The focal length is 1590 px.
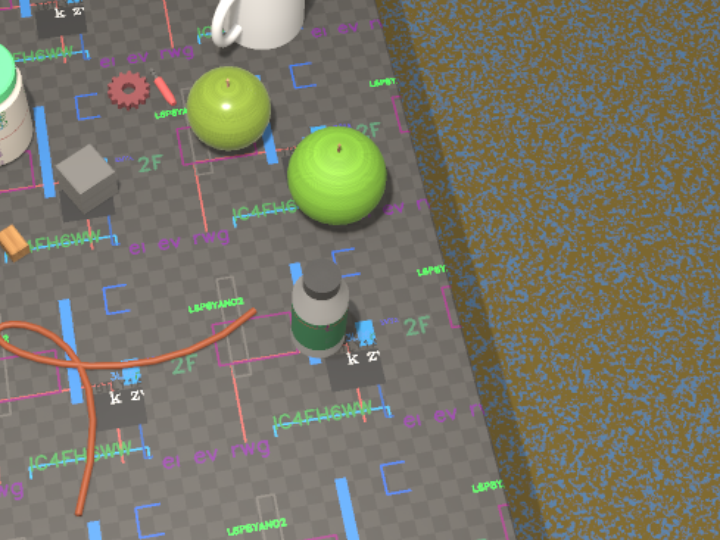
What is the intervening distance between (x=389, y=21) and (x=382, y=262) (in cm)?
127.8

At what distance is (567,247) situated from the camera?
2.385 meters

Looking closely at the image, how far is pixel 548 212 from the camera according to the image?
241.2 cm

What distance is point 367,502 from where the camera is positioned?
4.097ft

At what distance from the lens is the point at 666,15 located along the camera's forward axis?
259.8cm

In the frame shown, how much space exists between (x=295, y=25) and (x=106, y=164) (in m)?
0.228

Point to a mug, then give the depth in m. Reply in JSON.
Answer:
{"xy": [259, 2], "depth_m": 1.383}

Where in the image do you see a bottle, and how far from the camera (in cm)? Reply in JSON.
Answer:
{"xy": [320, 309], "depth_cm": 123.5}

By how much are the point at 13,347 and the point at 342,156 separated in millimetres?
311

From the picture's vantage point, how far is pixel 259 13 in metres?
1.398

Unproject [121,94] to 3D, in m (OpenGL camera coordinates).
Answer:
(-0.213, 0.156, -1.406)

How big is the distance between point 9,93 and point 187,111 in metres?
0.154

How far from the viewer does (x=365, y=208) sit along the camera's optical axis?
1.323 meters

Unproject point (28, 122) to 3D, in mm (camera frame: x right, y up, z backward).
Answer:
(-287, 127, -1363)

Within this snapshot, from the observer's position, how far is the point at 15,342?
1.296m

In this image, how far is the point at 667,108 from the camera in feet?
8.243

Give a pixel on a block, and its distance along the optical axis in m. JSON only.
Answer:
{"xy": [87, 178], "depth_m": 1.330}
